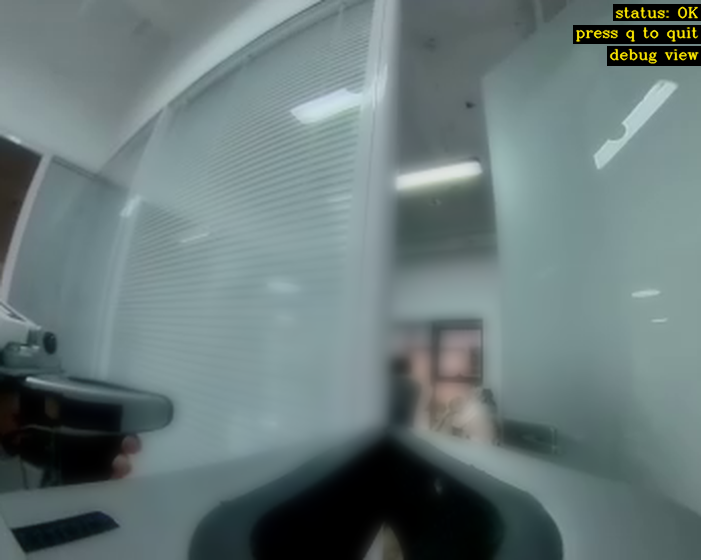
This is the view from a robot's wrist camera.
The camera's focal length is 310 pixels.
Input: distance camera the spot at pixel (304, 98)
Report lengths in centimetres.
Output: 74.0 cm
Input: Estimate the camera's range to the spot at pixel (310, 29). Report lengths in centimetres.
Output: 87.3 cm
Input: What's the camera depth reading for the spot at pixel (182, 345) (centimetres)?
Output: 72.3 cm
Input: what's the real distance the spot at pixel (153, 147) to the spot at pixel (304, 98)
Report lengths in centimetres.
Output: 90.7 cm
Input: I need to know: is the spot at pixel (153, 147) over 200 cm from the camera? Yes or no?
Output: No
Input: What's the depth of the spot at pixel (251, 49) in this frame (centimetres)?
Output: 101.4 cm
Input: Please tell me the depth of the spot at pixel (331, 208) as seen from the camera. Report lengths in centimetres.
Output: 57.6 cm
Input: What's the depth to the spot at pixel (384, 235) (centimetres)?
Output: 50.6 cm
